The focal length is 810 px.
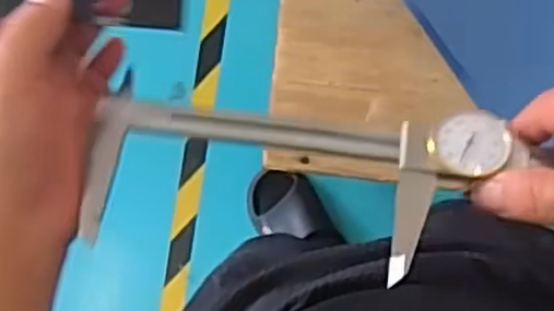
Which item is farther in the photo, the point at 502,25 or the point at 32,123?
the point at 502,25

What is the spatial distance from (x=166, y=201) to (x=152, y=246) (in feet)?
0.244

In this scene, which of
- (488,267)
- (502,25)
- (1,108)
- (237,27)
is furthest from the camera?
(237,27)

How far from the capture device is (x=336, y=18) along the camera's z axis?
702 millimetres

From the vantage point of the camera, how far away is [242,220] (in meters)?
1.285

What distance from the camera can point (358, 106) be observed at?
712 millimetres

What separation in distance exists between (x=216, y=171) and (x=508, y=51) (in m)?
0.698

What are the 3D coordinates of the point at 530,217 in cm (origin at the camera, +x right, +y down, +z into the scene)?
(11.1, 2.7, 35.1)

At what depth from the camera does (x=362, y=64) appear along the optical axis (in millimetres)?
709

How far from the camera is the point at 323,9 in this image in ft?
2.297

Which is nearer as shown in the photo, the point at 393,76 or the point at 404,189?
the point at 404,189

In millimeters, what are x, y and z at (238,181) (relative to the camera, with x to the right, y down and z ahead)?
(-61, 42, 1292)

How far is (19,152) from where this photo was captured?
346mm

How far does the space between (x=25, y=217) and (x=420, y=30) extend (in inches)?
17.35

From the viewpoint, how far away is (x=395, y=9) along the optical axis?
702mm

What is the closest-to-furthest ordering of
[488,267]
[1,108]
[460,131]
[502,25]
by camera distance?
[1,108] → [460,131] → [488,267] → [502,25]

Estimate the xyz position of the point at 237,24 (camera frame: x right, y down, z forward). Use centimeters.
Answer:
(-6.2, -20.7, 127.4)

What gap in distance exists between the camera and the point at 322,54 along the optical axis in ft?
2.315

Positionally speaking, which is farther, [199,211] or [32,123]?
[199,211]

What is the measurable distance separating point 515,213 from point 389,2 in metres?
0.379

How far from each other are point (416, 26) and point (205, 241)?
0.695m

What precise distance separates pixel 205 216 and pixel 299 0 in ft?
2.174

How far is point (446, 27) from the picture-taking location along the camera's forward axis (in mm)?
679
